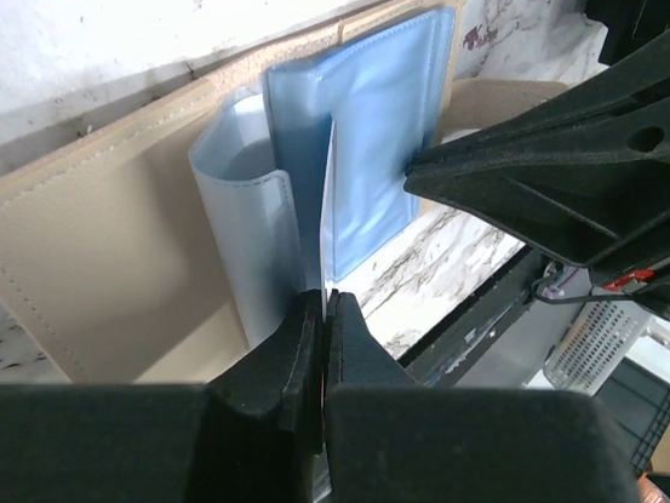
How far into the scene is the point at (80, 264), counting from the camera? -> 11.1 cm
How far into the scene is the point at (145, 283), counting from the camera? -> 12.7 cm
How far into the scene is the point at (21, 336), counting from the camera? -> 11.6 cm
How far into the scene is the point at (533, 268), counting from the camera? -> 46.9 cm
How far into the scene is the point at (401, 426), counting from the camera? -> 3.2 cm
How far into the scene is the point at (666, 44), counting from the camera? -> 14.0 cm
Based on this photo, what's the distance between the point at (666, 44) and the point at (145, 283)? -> 16.8 cm
